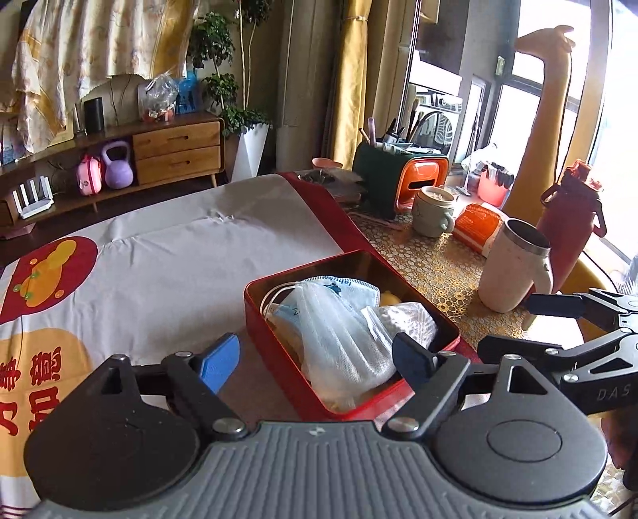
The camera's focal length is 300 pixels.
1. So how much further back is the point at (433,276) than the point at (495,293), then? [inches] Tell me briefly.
2.9 inches, approximately.
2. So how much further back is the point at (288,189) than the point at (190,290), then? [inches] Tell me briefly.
6.5 inches, approximately.
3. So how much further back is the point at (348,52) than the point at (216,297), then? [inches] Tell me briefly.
36.9 inches, approximately.
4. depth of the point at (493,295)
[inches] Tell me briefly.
About 16.3 inches from the camera.
